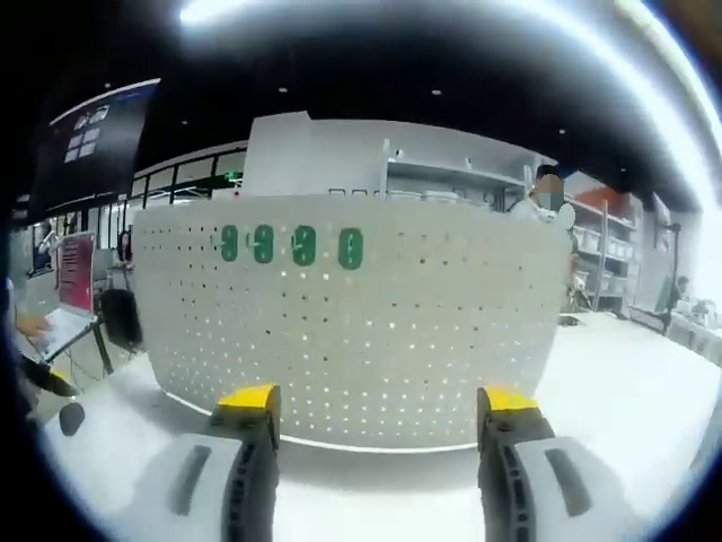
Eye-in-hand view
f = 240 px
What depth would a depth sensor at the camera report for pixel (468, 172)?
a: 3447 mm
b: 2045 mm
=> b
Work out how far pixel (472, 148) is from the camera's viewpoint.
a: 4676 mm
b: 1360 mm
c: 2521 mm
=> c
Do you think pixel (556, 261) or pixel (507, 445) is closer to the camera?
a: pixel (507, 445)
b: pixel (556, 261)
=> a
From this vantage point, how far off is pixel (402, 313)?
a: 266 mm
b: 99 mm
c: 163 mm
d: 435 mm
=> a
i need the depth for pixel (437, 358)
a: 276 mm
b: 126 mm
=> a
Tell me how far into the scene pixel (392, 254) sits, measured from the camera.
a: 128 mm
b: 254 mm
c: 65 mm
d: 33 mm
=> b
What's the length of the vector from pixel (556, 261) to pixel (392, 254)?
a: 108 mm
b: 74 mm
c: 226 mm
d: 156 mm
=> c
